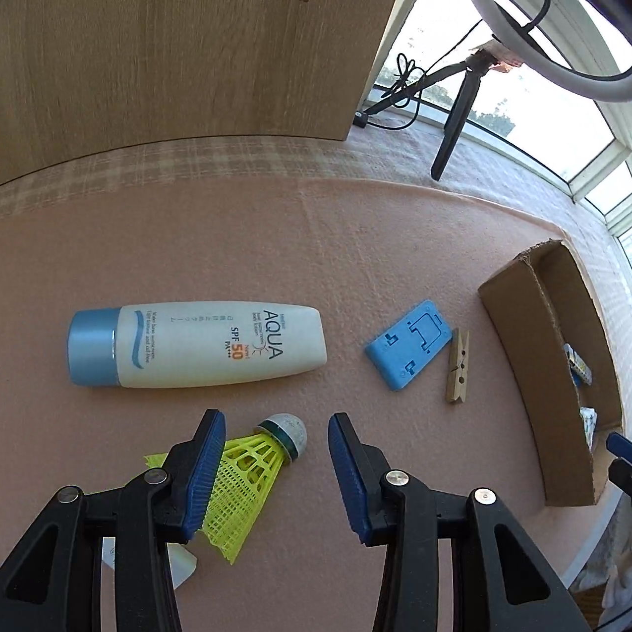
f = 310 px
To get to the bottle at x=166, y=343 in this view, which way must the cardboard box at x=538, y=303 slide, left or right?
Left

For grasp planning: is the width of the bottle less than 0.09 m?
Yes

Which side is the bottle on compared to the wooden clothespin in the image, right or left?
Left

